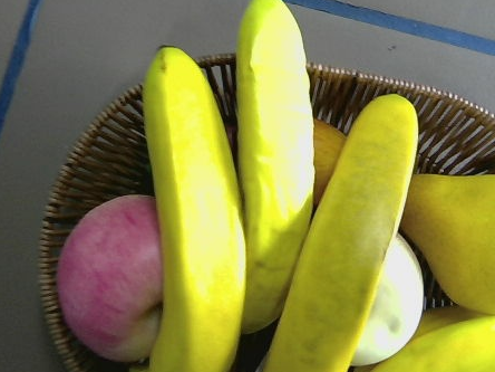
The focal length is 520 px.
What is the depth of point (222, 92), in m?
0.313
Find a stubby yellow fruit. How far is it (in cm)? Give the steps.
Position in the image: (492, 232)
Endpoints: (486, 174), (486, 312)
Size in pixels = 312 − 174 = 138 px
True size ≈ 7.3 cm
Depth = focal length × true size ÷ size in pixels = 520 × 7.3 ÷ 138 = 27.5 cm
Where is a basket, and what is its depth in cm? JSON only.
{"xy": [464, 140], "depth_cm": 31.7}
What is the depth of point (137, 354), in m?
0.258
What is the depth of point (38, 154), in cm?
34.4
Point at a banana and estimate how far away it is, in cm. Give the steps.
Position in the image: (358, 216)
Endpoints: (306, 238), (381, 263)
Size in pixels = √((381 − 306)² + (263 − 238)²) = 79 px
True size ≈ 3.5 cm
Depth = focal length × true size ÷ size in pixels = 520 × 3.5 ÷ 79 = 23.0 cm
